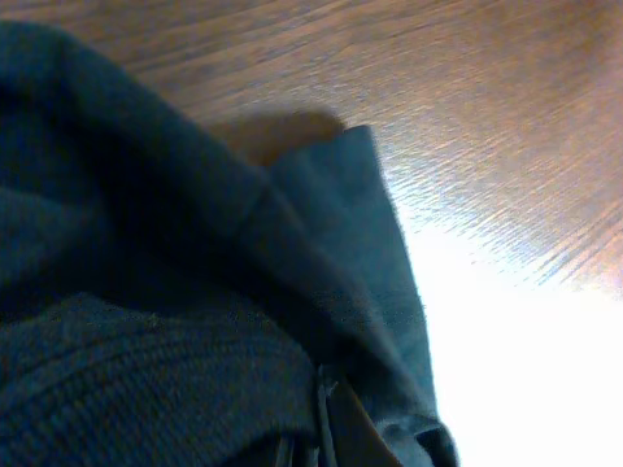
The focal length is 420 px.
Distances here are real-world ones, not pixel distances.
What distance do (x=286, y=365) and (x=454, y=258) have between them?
149mm

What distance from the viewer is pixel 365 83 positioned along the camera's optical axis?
17.1cm

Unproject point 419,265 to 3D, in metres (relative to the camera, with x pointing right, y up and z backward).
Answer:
(0.051, -0.015, -0.200)

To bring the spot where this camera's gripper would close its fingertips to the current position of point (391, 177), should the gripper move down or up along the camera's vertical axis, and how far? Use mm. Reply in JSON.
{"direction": "up", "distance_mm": 59}

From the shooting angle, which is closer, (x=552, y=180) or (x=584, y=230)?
(x=552, y=180)

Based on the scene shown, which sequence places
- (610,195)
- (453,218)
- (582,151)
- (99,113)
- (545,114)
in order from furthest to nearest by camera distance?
1. (610,195)
2. (582,151)
3. (545,114)
4. (453,218)
5. (99,113)

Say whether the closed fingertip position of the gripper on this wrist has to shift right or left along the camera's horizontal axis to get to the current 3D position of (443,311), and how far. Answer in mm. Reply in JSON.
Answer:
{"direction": "right", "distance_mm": 68}

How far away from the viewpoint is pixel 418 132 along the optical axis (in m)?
0.188

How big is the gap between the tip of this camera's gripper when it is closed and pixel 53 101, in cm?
10.1

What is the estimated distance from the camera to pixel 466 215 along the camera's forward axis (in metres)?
0.212

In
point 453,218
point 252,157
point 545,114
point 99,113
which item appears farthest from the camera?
point 545,114

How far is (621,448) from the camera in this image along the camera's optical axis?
0.342m

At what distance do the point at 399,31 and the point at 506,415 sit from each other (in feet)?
0.741

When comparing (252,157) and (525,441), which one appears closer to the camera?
(252,157)

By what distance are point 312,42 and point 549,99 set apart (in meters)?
0.150

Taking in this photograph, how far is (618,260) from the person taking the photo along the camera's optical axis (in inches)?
11.60

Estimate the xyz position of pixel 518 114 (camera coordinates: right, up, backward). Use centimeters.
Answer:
(10.8, 6.2, -21.9)

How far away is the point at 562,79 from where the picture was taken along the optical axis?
234 millimetres

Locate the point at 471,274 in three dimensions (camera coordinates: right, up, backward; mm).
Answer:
(84, -21, -220)

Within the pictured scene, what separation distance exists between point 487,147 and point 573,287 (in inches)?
4.98

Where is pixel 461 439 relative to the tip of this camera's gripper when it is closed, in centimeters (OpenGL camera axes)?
(8.6, -8.2, -14.1)

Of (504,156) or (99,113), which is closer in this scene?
(99,113)

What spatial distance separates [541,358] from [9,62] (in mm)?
300

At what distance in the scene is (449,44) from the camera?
0.190 m

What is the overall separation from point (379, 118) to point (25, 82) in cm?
12.4

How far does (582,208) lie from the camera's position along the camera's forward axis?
0.262 meters

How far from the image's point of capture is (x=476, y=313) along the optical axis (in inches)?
8.91
